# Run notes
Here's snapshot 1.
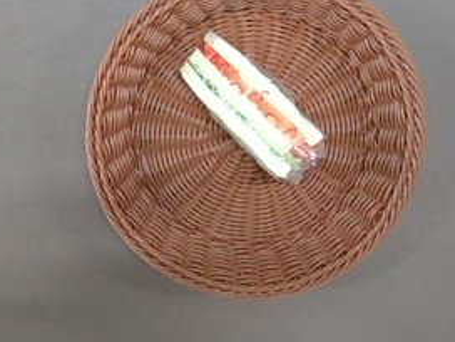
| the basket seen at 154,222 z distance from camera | 601 millimeters |
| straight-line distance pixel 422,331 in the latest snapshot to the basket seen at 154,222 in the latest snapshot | 294 millimeters |
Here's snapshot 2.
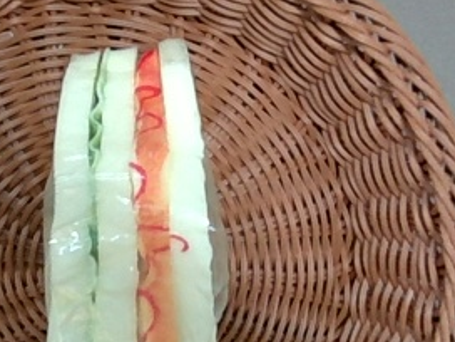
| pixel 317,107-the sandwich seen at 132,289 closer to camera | the sandwich seen at 132,289 |
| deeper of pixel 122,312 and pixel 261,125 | pixel 261,125 |
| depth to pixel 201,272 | 187 millimeters |
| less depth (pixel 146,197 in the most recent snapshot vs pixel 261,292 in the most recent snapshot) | pixel 146,197 in the most recent snapshot |
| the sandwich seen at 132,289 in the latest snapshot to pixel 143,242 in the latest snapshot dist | 14 millimeters |
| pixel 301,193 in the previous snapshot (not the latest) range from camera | 619 millimeters |
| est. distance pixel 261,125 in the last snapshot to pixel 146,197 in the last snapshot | 94 millimeters |
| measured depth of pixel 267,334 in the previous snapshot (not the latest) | 656 millimeters |
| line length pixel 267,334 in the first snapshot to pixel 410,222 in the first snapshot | 180 millimeters |
